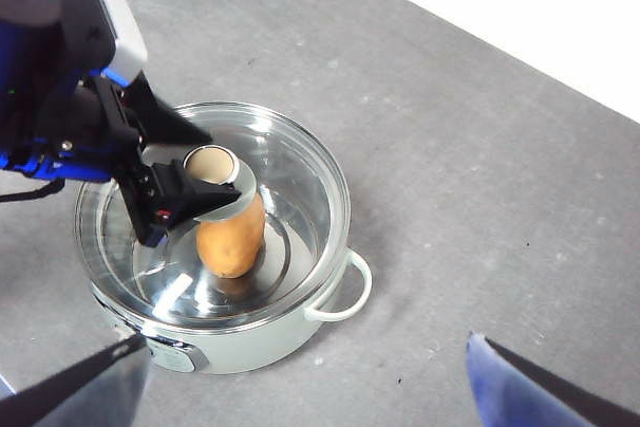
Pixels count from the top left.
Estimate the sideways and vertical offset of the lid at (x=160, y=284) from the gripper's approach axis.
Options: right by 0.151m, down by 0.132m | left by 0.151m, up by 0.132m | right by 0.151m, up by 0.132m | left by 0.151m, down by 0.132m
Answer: left by 0.151m, down by 0.132m
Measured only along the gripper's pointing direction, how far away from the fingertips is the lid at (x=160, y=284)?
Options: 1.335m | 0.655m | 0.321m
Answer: 0.321m
